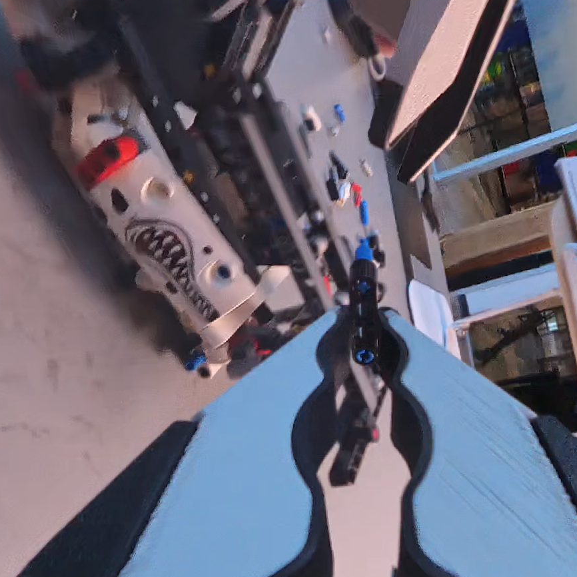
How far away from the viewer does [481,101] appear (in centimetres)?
469.4

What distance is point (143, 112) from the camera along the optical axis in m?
0.193

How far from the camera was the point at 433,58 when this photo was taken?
14.2 centimetres

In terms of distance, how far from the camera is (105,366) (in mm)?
197

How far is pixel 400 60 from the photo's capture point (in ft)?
0.467

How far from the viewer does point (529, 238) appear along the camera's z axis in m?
2.541

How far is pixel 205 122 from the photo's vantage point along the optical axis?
0.646 ft

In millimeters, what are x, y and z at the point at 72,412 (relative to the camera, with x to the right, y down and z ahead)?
(-67, 41, 179)

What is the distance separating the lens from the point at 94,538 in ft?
0.243

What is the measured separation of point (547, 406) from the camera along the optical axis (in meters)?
2.307
